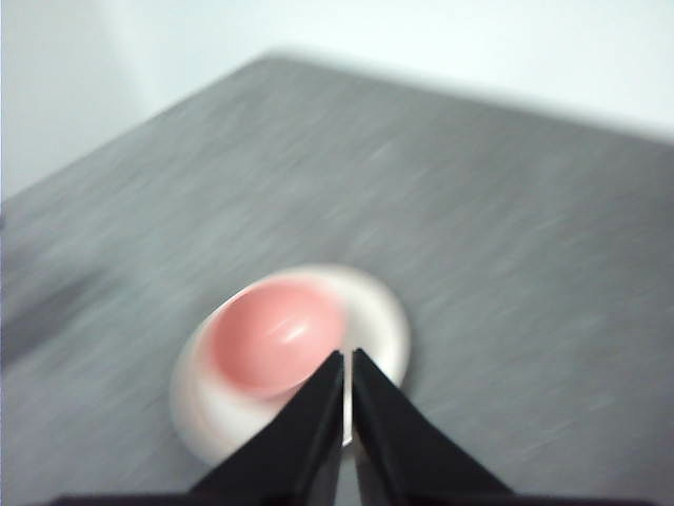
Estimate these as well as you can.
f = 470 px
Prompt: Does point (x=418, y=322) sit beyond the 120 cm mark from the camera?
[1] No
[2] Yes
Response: 1

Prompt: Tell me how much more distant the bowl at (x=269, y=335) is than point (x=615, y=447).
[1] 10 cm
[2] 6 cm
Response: 1

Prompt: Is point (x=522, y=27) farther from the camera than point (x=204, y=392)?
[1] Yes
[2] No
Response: 1

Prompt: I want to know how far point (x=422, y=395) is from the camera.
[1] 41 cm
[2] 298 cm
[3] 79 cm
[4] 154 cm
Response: 1

